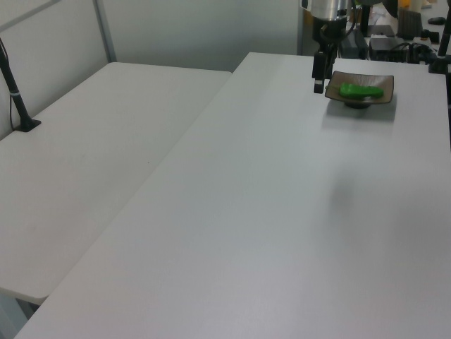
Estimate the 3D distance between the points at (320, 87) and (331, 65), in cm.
10.1
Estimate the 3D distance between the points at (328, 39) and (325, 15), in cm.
5.7
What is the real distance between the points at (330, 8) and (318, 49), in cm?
10.8
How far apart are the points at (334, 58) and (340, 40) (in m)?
0.078
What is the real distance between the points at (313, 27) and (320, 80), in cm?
12.0
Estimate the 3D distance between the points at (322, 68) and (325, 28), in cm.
8.6
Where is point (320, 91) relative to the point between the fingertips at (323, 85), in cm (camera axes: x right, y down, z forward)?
-1.6, 2.4, -4.7
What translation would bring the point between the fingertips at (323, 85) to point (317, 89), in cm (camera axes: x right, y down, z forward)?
-2.4, 1.9, -4.7
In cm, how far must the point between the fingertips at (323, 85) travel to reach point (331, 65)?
5.7
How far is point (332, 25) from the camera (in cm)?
94.8
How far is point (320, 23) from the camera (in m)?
0.956
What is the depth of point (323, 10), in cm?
93.1
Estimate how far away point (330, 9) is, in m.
0.924
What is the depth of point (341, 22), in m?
0.954
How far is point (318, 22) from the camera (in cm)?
96.0
